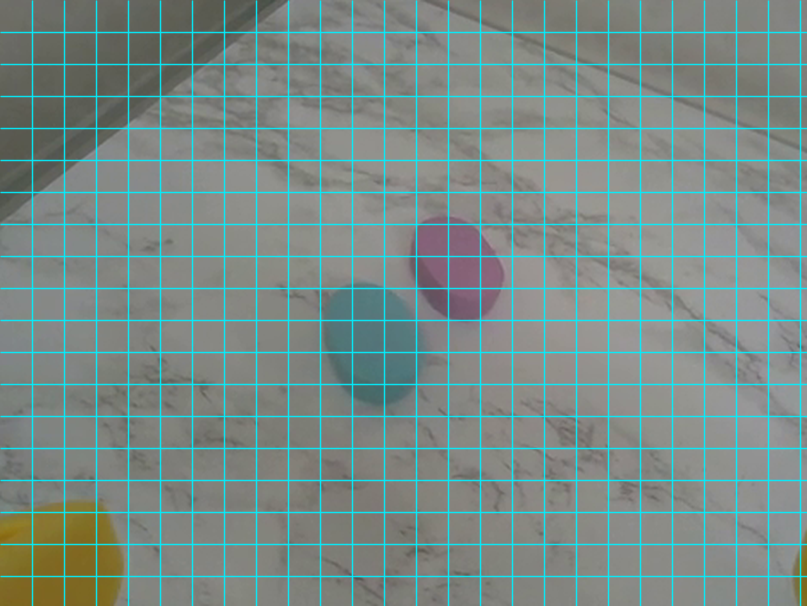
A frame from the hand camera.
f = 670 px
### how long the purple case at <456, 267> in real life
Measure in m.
0.061

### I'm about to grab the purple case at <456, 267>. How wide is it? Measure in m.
0.043

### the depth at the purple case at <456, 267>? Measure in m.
0.347

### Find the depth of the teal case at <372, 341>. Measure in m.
0.310

